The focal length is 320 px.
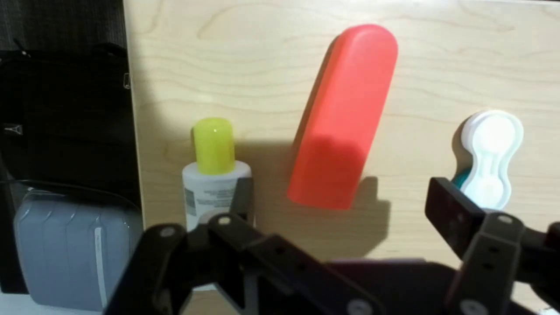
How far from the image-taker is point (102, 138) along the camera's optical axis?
72.6 cm

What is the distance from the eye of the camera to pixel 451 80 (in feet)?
0.634

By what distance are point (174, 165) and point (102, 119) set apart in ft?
2.030

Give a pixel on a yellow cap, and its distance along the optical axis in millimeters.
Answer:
(214, 144), 180 millimeters

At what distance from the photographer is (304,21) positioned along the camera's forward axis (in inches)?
7.21

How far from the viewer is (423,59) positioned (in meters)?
0.190

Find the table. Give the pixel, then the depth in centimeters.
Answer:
(437, 65), 19.1 centimeters

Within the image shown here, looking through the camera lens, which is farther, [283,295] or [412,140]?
[412,140]

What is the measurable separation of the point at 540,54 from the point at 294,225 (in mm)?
182

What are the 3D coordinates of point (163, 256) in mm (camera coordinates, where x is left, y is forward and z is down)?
(35, 95, 29)

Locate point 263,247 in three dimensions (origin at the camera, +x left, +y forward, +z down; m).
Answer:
(0.006, 0.093, 0.026)

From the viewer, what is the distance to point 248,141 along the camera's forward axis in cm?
20.2

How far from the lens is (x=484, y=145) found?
0.627 ft

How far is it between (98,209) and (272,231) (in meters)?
0.786

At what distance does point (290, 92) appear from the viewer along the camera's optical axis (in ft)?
0.636

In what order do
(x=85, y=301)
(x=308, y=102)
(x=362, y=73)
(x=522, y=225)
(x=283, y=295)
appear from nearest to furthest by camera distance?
(x=283, y=295) < (x=522, y=225) < (x=362, y=73) < (x=308, y=102) < (x=85, y=301)

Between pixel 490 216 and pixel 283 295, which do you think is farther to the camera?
pixel 490 216

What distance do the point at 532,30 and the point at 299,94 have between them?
139mm

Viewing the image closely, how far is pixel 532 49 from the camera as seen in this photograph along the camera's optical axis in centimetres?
18.9
